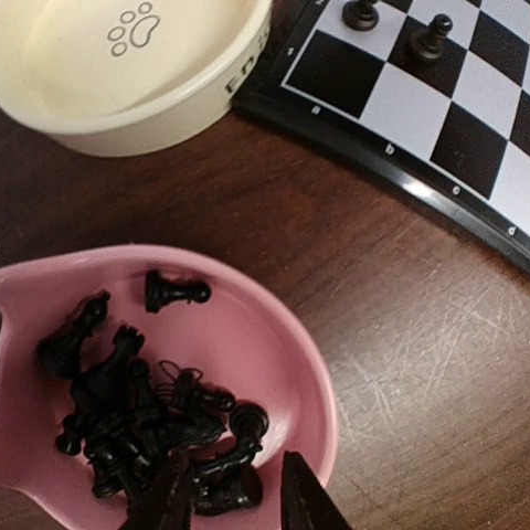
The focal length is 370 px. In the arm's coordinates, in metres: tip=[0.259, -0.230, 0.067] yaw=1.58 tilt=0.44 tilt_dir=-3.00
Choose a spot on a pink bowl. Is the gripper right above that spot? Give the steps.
Pink bowl: at (251, 347)
Spot straight below the gripper: (244, 414)
Offset right in the picture ~ 0.002 m
Offset up in the picture ~ 0.026 m
Picture right, in the arm's axes = (cos(yaw), sin(yaw)) = (cos(1.58), sin(1.58)) = (-0.009, 1.000)
Picture up, in the arm's axes = (-sin(yaw), cos(yaw)) = (-1.000, -0.009)
Move = offset right * picture right + offset up * picture up = 0.002 * (-0.009, 1.000) + 0.026 * (-1.000, -0.009) = (-0.026, 0.002) m
New position = tip + move = (0.259, -0.230) + (-0.026, 0.002) = (0.233, -0.228) m
Distance to move = sqrt((-0.026)**2 + 0.002**2) = 0.026 m
Lined up (within 0.02 m)? 0.026 >= 0.02, so no
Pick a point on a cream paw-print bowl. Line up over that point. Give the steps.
Cream paw-print bowl: at (116, 77)
Spot straight below the gripper: (244, 414)
Offset right in the picture ~ -0.055 m
Offset up in the picture ~ 0.139 m
Picture right, in the arm's axes = (cos(yaw), sin(yaw)) = (cos(1.58), sin(1.58)) = (-0.009, 1.000)
Picture up, in the arm's axes = (-sin(yaw), cos(yaw)) = (-1.000, -0.009)
Move = offset right * picture right + offset up * picture up = -0.055 * (-0.009, 1.000) + 0.139 * (-1.000, -0.009) = (-0.139, -0.056) m
New position = tip + move = (0.259, -0.230) + (-0.139, -0.056) = (0.120, -0.286) m
Distance to move = sqrt((-0.139)**2 + (-0.056)**2) = 0.150 m
Lined up before the move (within 0.02 m)? 0.150 >= 0.02, so no
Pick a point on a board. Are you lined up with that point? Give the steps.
Board: at (472, 131)
Spot straight below the gripper: (244, 414)
Offset right in the picture ~ 0.095 m
Offset up in the picture ~ 0.112 m
Picture right, in the arm's axes = (cos(yaw), sin(yaw)) = (cos(1.58), sin(1.58)) = (-0.009, 1.000)
Picture up, in the arm's axes = (-sin(yaw), cos(yaw)) = (-1.000, -0.009)
Move = offset right * picture right + offset up * picture up = 0.095 * (-0.009, 1.000) + 0.112 * (-1.000, -0.009) = (-0.113, 0.094) m
New position = tip + move = (0.259, -0.230) + (-0.113, 0.094) = (0.146, -0.136) m
Distance to move = sqrt((-0.113)**2 + 0.094**2) = 0.147 m
Lined up (within 0.02 m)? 0.147 >= 0.02, so no
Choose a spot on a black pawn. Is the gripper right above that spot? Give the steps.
Black pawn: at (361, 17)
Spot straight below the gripper: (244, 414)
Offset right in the picture ~ 0.049 m
Offset up in the picture ~ 0.158 m
Picture right, in the arm's axes = (cos(yaw), sin(yaw)) = (cos(1.58), sin(1.58)) = (-0.009, 1.000)
Picture up, in the arm's axes = (-sin(yaw), cos(yaw)) = (-1.000, -0.009)
Move = offset right * picture right + offset up * picture up = 0.049 * (-0.009, 1.000) + 0.158 * (-1.000, -0.009) = (-0.158, 0.048) m
New position = tip + move = (0.259, -0.230) + (-0.158, 0.048) = (0.101, -0.182) m
Distance to move = sqrt((-0.158)**2 + 0.048**2) = 0.165 m
Lined up (within 0.02 m)? 0.165 >= 0.02, so no
